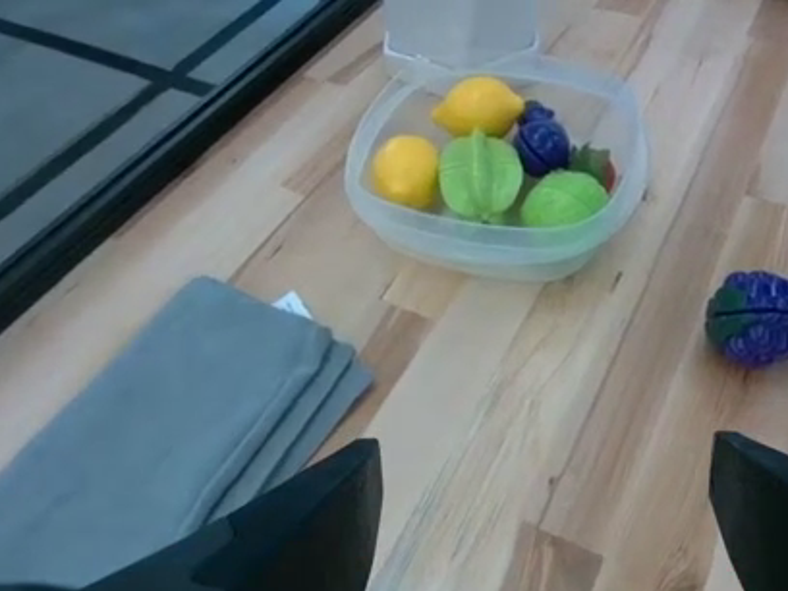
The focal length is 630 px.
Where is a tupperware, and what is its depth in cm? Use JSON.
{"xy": [489, 165], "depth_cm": 36.5}
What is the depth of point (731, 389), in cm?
32.6
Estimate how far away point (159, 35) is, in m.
2.20
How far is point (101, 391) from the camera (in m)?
0.32
